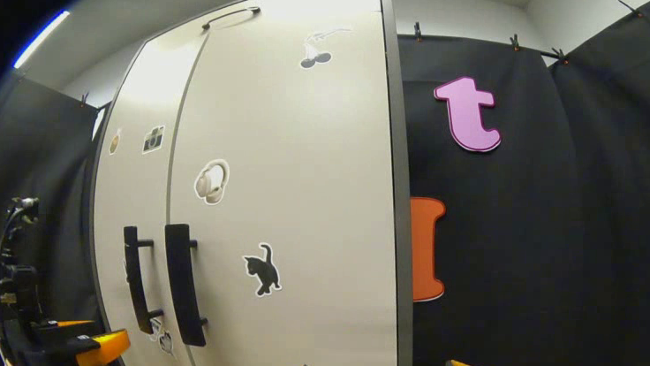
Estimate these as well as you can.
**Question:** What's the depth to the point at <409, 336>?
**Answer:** Roughly 25.8 centimetres.

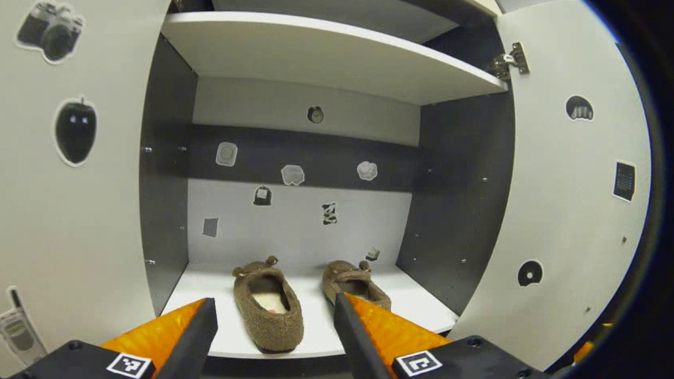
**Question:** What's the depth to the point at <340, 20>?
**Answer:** Roughly 46.0 centimetres.

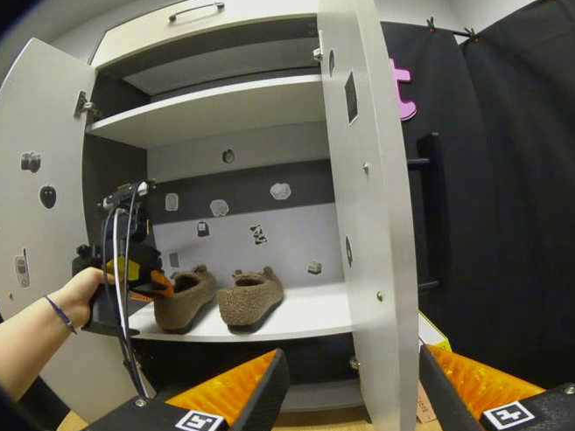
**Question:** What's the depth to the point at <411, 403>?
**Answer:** Roughly 15.0 centimetres.

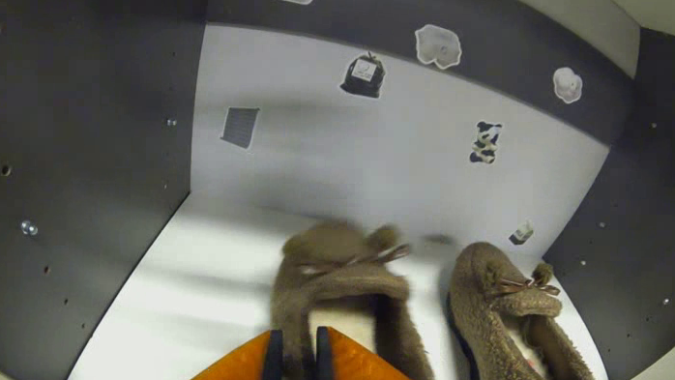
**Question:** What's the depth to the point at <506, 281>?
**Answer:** Roughly 20.2 centimetres.

